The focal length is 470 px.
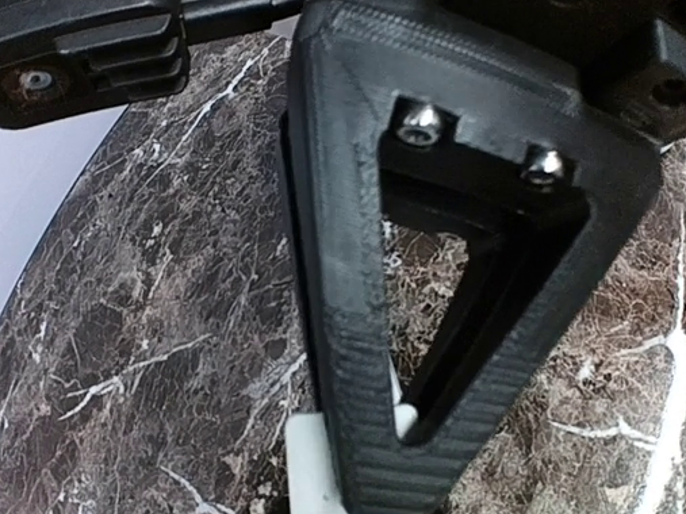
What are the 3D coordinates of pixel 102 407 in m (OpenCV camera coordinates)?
(-0.198, 0.122, 0.332)

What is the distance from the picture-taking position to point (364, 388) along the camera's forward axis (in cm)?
6.2

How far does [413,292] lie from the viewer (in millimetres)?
308

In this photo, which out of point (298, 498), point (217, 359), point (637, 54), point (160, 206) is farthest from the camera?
point (160, 206)

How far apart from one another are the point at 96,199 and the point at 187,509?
0.331 m

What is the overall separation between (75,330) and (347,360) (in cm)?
40.4

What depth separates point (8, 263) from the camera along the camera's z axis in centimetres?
44.6

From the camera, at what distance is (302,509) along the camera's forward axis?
0.245 feet

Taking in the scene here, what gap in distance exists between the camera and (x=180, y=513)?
27.7 cm

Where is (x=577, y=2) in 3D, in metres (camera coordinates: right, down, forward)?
(0.033, -0.036, 0.053)

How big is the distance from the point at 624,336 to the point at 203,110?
0.437 m

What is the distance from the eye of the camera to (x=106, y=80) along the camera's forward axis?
0.082 m

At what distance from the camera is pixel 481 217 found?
0.094m

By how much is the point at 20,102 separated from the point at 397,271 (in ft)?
0.870

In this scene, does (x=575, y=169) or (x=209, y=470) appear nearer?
(x=575, y=169)

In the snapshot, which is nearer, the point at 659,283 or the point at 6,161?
the point at 659,283

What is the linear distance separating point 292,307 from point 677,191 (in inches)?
11.87

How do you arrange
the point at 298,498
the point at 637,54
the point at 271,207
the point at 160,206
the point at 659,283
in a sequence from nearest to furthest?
the point at 637,54 < the point at 298,498 < the point at 659,283 < the point at 271,207 < the point at 160,206

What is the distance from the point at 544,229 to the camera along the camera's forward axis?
7.6cm

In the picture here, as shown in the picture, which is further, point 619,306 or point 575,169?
point 619,306

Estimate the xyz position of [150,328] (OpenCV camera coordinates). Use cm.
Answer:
(-15.6, 5.7, 35.3)

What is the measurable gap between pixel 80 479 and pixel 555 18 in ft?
1.351

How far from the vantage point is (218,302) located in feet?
1.138
